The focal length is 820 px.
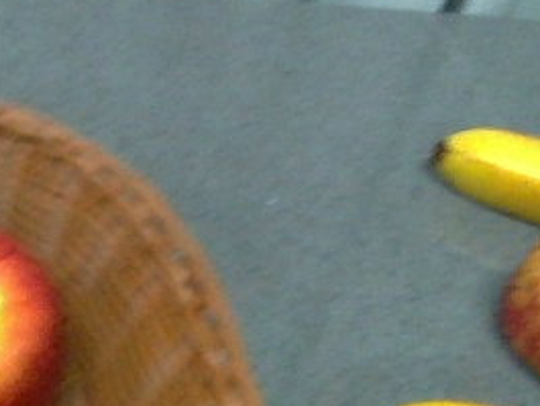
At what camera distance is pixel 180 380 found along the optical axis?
259mm

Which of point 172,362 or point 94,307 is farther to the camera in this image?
point 94,307

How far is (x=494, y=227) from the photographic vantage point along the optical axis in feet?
1.45

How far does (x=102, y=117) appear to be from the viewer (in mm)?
427

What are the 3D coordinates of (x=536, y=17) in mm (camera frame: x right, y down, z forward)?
(205, -145, 656)

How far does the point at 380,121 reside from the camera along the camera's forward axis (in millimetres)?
489

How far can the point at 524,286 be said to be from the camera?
35.8 cm

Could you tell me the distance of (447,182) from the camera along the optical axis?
0.46 metres

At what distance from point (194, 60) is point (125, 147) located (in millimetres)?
102

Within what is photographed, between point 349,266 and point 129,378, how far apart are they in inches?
5.76

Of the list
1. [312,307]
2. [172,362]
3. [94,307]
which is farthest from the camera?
[312,307]

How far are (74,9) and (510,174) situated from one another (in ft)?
0.92

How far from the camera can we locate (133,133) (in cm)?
42.4

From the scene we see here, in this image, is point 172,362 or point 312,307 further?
point 312,307

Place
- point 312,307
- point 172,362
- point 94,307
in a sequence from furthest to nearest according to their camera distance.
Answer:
point 312,307
point 94,307
point 172,362

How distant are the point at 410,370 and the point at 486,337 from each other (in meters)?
0.05

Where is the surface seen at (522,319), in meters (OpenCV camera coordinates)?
(0.103, 0.047, 0.358)

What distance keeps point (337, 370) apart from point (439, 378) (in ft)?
0.14

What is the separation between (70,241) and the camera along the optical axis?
0.30 m

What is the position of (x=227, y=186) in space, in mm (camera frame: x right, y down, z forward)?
(-22, -8, 411)

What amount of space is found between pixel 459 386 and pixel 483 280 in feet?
0.23

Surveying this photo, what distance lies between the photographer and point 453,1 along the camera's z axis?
2.050ft
